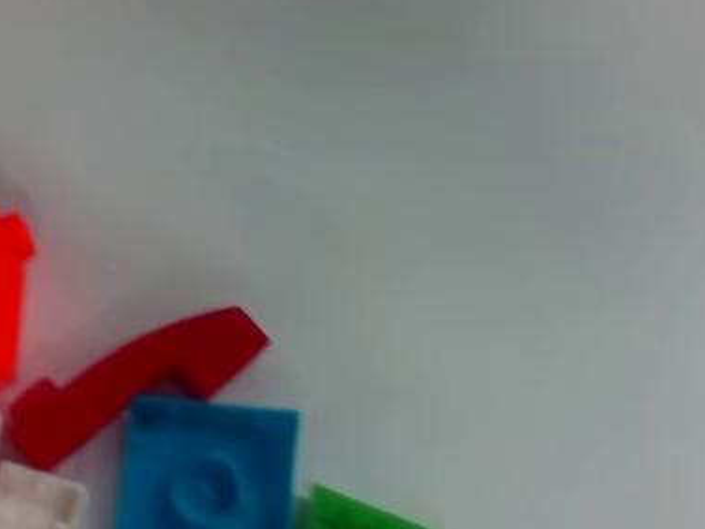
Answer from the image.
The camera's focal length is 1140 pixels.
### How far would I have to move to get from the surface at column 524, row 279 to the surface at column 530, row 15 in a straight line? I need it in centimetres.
5.8 cm

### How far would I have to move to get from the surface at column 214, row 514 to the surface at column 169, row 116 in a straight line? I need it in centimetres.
7.9 cm

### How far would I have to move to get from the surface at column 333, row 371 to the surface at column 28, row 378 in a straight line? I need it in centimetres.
5.8 cm

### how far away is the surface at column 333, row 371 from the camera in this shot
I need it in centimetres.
22.2 cm

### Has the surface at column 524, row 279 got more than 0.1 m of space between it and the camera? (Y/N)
Y

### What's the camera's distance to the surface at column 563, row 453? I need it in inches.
9.1 in

